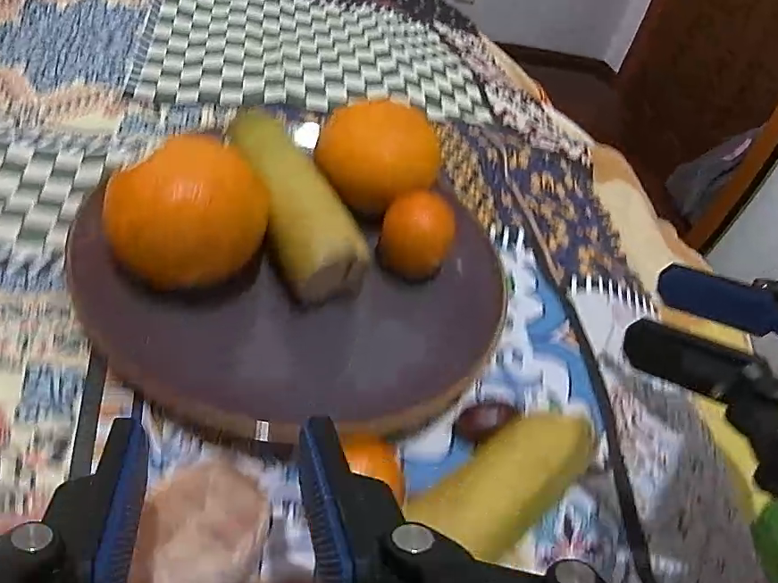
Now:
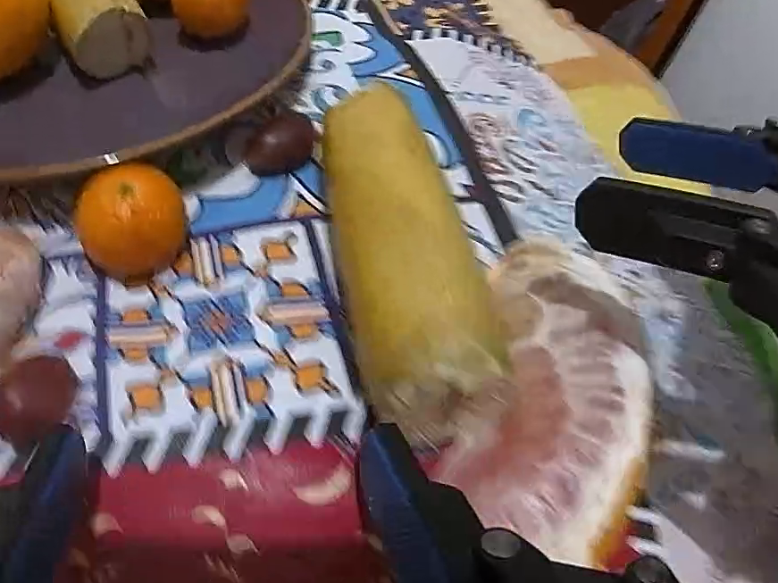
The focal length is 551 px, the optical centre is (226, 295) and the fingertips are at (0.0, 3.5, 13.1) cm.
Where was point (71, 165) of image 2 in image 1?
[300, 423]
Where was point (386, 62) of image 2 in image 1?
[552, 321]
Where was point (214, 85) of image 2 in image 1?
[425, 347]
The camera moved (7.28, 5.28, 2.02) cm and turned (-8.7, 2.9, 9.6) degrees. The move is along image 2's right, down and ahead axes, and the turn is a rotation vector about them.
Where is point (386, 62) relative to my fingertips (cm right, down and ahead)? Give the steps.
In image 1: (552, 321)
Lens distortion: too large to triangulate
Estimated depth ≈ 21.6 cm
Right of the camera ≈ 6.9 cm
Down from the camera ≈ -10.0 cm
Offset = (right, down, depth) - fingertips = (6.9, -10.0, 21.6) - (0.0, 3.5, 13.1) = (6.9, -13.5, 8.5) cm
Would the fingertips close on that exact spot? no
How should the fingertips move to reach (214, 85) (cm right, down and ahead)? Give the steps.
In image 1: (425, 347)
Lens distortion: small
With the camera's turn undone = (425, 347) rotated by (8.7, -2.9, -9.6) degrees = (393, 232)
Disparity in x = 393 - 214 = 179 px
Pixels from centre = 393 - 226 = 167 px
Depth = (focal length · move right - pixels from centre · move ahead) / disparity = (551 · 7.28 - 167 · 2.02) / 179 = (4011.28 - 337.34) / 179 = 3673.94 / 179 = 20.5 cm
Right of the camera ≈ -0.5 cm
Down from the camera ≈ -8.2 cm
Offset = (right, down, depth) - fingertips = (-0.5, -8.2, 20.5) - (0.0, 3.5, 13.1) = (-0.5, -11.7, 7.4) cm
Would the fingertips close on that exact spot? no
